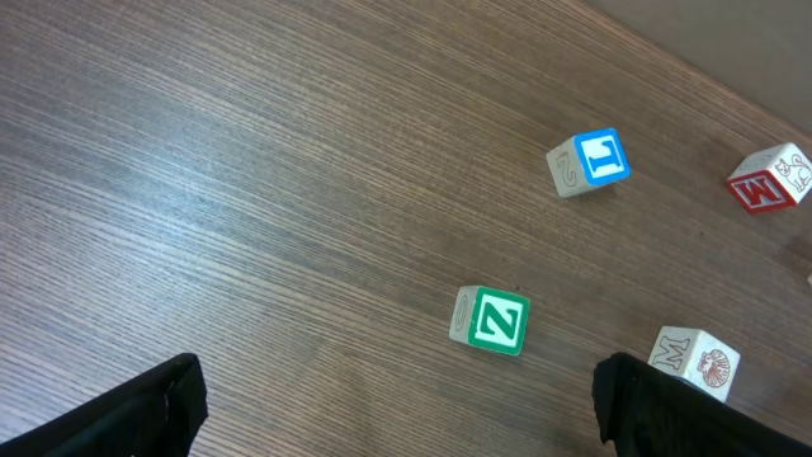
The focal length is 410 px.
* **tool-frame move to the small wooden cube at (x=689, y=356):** 16.0cm to the right / 9.3cm down / 10.5cm forward
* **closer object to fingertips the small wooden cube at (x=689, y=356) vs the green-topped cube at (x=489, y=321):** The green-topped cube
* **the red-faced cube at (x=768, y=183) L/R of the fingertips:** Right
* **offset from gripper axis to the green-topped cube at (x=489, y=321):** 4.2cm to the right / 6.2cm down
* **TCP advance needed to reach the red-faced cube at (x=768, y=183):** 18.2cm
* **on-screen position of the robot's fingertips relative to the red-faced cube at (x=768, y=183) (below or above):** Below
